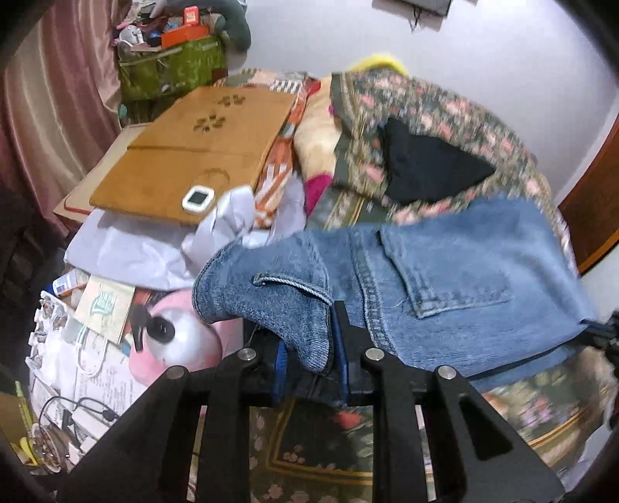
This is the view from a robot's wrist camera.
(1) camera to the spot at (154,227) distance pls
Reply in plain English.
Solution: Somewhere near 37.1 cm.
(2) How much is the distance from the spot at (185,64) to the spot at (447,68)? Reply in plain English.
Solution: The distance is about 148.9 cm.
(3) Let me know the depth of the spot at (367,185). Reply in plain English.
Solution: The spot at (367,185) sits about 36.2 cm away.
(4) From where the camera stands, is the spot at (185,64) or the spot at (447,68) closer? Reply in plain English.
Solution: The spot at (185,64) is the nearer one.
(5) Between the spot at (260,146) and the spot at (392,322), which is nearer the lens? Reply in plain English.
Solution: The spot at (392,322) is closer to the camera.
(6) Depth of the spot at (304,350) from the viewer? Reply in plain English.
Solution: 8.3 cm from the camera.
